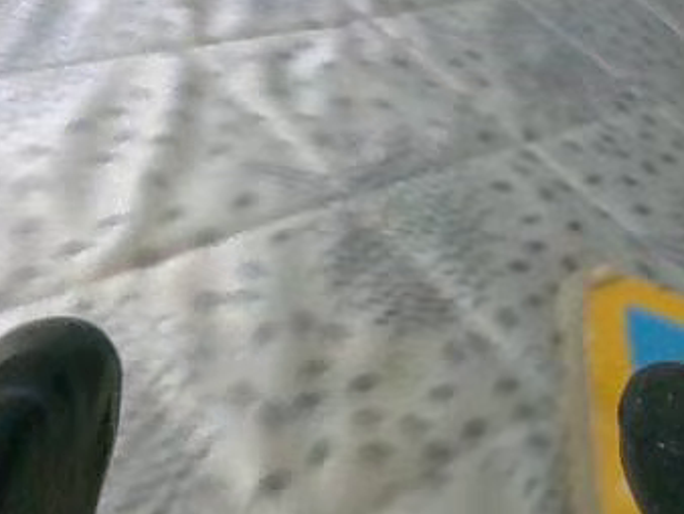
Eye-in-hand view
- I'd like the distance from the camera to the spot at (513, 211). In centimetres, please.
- 31.5 centimetres
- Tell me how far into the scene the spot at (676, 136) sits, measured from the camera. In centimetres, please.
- 39.1 centimetres
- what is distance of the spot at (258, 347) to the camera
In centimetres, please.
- 23.7 centimetres
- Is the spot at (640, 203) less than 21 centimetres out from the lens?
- no
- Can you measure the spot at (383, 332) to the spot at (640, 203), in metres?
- 0.148 metres
